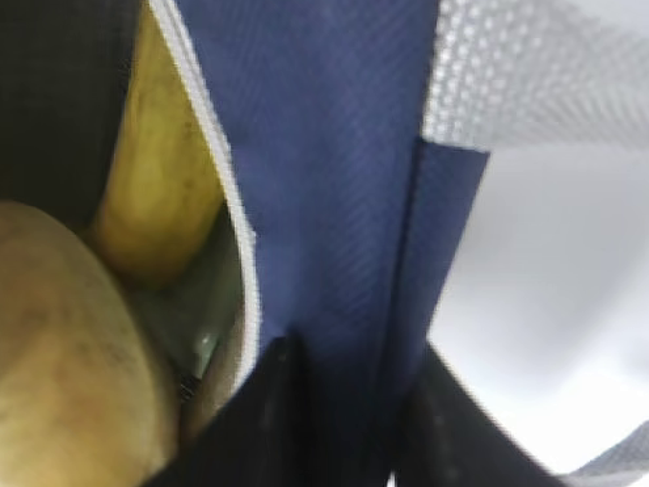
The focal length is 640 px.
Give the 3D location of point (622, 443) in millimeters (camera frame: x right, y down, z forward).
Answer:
(100, 67, 214)

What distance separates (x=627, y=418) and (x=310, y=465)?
150 mm

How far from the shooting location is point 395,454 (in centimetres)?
10.2

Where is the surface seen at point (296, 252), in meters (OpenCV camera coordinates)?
(-0.005, 0.002, 0.111)

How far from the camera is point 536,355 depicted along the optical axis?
234 mm

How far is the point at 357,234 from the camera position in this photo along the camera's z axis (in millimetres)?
100

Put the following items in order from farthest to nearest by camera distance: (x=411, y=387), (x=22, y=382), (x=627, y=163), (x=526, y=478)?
1. (x=627, y=163)
2. (x=22, y=382)
3. (x=411, y=387)
4. (x=526, y=478)

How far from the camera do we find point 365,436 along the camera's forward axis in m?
0.102

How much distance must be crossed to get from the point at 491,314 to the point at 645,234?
0.063 m

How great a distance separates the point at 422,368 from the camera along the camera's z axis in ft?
0.329

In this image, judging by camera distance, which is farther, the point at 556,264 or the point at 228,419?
the point at 556,264

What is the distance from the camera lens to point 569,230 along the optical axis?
0.224 m

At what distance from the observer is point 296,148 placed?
0.109 metres

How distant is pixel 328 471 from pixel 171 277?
0.389 feet

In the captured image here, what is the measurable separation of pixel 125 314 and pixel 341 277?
0.103 meters

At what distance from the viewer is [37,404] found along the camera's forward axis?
16.5cm

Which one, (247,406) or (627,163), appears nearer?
(247,406)

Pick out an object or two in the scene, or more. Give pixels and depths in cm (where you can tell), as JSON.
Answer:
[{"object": "bread", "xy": [36, 361]}, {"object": "banana", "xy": [159, 166], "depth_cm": 19.4}]
